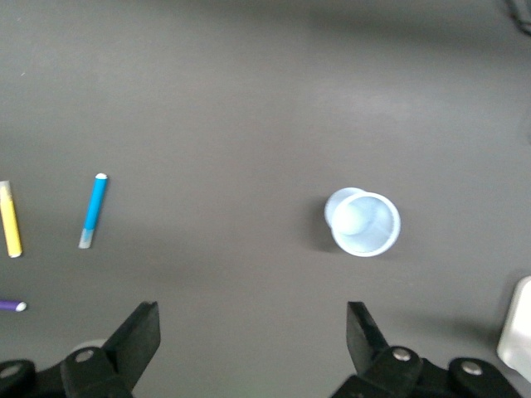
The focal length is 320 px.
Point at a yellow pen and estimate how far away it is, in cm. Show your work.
Pixel: (6, 201)
Edges: (2, 182), (16, 257)
Apparent size = √((16 - 2)² + (257 - 182)²) = 76 px
Real size ≈ 13.2 cm
Depth = focal length × real size / apparent size = 320 × 13.2 / 76 = 55.6 cm
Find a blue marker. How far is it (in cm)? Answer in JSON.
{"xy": [100, 182], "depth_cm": 53.2}
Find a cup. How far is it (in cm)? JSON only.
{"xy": [362, 219], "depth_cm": 52.9}
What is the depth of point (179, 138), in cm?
52.4
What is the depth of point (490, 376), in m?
0.091
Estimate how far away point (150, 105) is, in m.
0.516
